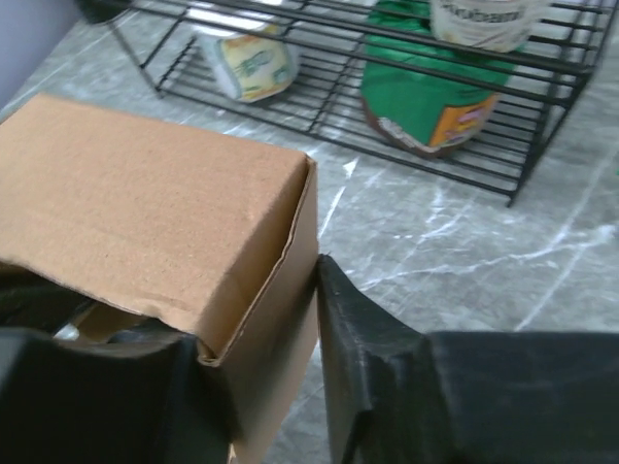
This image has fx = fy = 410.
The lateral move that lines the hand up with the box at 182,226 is 2cm to the left.
